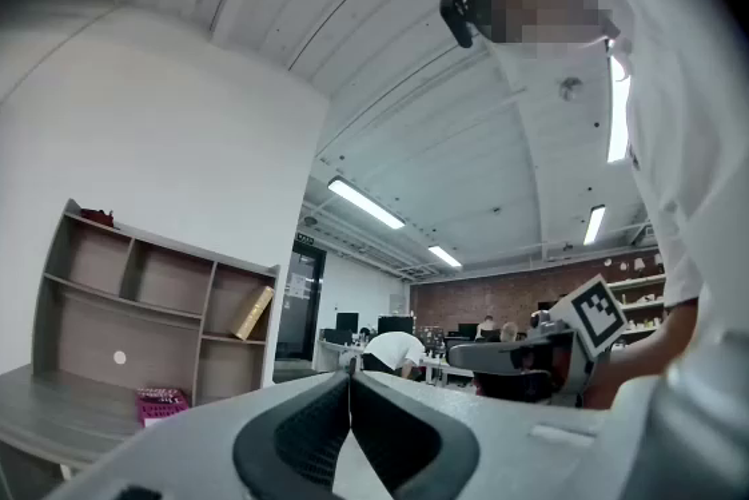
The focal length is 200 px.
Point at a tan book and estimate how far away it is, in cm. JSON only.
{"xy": [253, 313], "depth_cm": 71.6}
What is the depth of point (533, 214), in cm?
255.7
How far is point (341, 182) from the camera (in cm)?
192.7
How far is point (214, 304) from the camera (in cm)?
75.1
